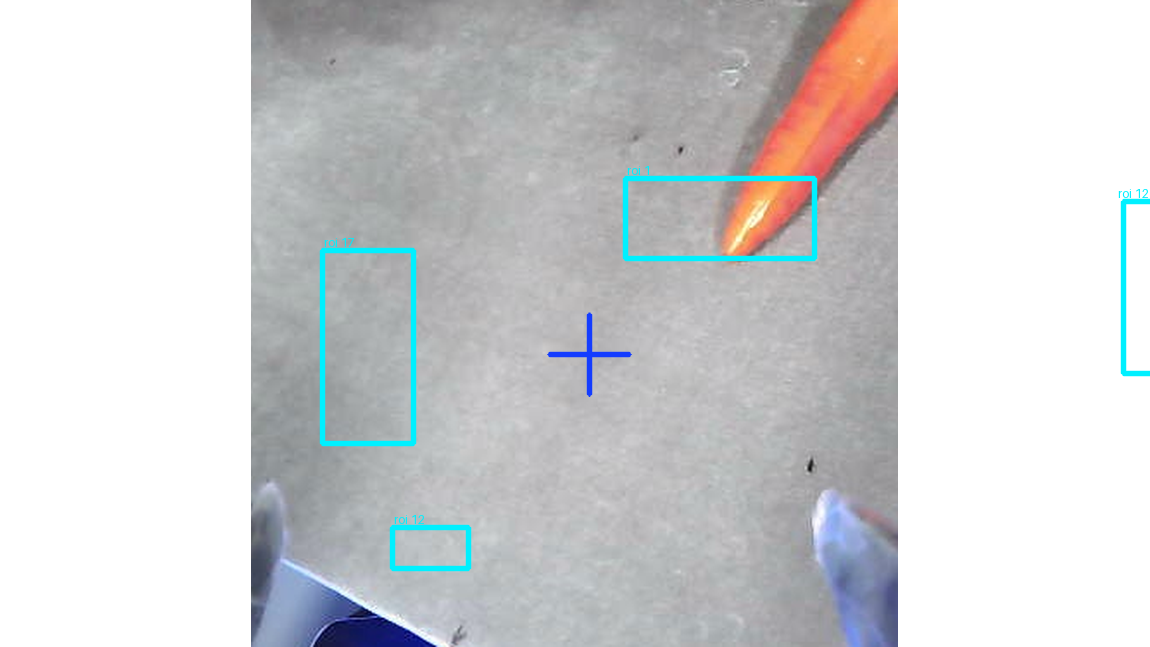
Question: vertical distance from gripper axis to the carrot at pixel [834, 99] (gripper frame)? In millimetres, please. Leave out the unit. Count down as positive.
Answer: -57

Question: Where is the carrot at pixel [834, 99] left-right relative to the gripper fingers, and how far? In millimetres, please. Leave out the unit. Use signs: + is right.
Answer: 122

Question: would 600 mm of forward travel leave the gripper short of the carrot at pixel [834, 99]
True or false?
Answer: false

